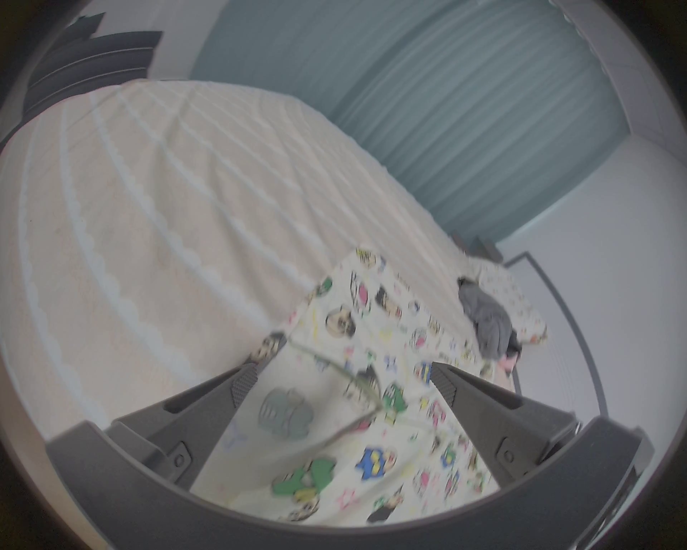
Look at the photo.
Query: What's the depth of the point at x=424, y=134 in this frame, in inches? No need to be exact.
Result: 41
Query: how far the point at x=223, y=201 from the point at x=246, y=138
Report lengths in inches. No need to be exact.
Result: 9
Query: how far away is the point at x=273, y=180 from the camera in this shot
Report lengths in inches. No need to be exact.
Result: 11
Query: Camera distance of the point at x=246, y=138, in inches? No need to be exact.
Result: 12
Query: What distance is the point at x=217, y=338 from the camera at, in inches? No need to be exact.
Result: 5
